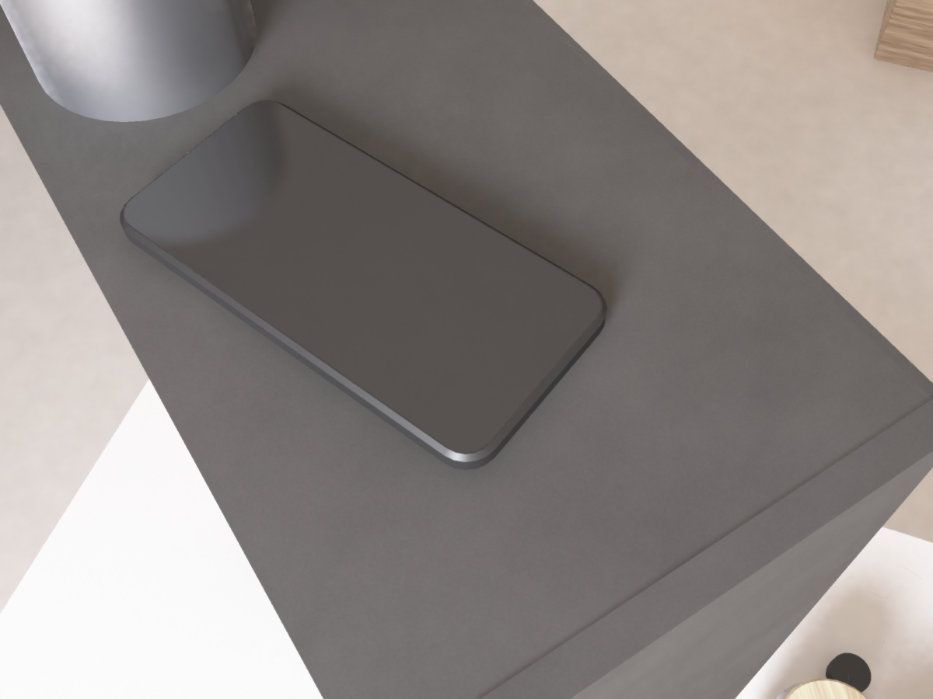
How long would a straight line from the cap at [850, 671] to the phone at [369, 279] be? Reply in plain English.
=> I get 72.9 centimeters.
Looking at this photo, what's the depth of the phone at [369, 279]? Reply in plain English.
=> It's about 30.0 centimeters away.
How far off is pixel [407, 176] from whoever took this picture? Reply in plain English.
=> It's about 33.3 centimeters away.
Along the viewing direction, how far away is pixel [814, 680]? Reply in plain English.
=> Its depth is about 73.3 centimeters.
